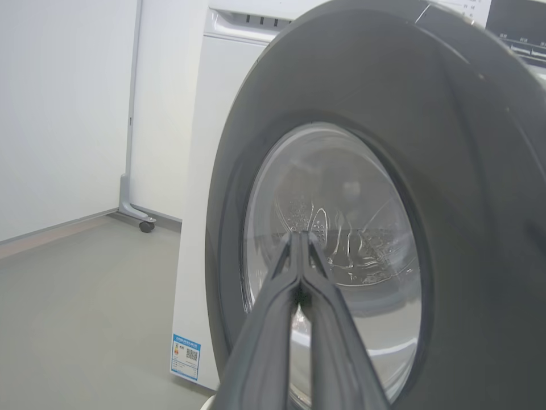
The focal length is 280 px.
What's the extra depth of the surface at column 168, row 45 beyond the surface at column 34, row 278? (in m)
0.187

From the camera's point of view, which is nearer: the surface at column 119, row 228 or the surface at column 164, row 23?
surface at column 164, row 23

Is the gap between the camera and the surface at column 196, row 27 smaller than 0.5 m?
no

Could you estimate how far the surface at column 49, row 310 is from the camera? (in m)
0.775

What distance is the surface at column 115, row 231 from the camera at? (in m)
1.253

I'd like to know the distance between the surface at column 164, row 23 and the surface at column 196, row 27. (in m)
0.132

